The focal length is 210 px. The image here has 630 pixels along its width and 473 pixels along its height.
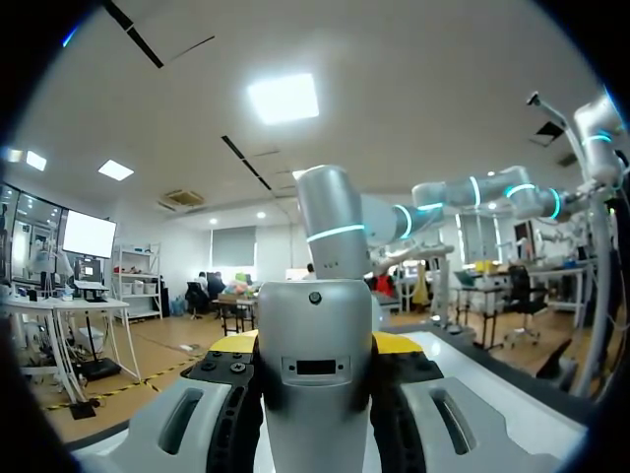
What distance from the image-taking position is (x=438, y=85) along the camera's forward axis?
1347 millimetres

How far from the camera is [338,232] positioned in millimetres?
310

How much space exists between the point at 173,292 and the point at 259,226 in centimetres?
289.0

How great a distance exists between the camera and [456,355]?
0.394 meters

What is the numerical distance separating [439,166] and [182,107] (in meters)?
3.728

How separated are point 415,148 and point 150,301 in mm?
6047

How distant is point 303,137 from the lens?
7.700ft

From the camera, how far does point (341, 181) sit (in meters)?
0.323

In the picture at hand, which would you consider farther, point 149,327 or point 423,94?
point 149,327

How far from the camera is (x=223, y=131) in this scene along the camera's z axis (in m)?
2.005

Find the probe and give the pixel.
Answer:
[317, 374]

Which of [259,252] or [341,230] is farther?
[259,252]

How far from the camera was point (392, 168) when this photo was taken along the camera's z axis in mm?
3142

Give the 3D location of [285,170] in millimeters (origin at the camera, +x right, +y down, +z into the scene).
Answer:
(-543, -1168, 3168)

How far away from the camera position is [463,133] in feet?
6.587

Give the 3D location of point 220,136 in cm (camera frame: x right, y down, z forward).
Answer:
(-120.8, -130.1, 207.3)

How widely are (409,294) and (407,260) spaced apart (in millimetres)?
2912

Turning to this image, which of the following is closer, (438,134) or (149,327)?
(438,134)
